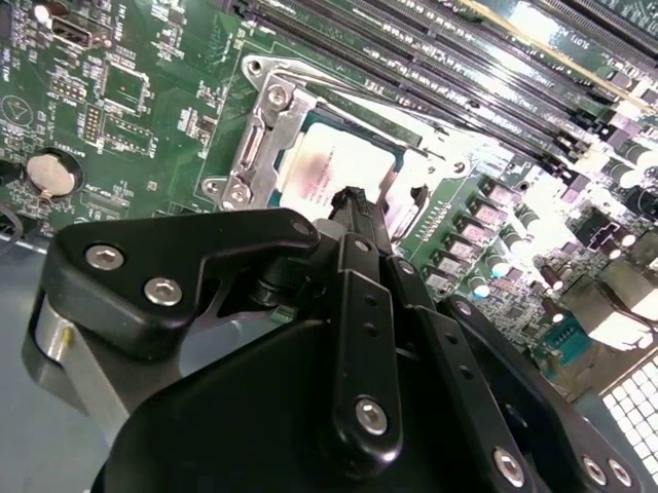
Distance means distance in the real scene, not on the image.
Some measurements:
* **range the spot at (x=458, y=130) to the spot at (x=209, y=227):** 11.8 cm
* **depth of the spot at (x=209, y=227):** 9.6 cm
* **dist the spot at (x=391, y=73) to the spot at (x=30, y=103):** 14.9 cm
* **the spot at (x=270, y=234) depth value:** 10.6 cm
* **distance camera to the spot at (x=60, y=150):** 17.8 cm
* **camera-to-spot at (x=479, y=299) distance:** 21.8 cm
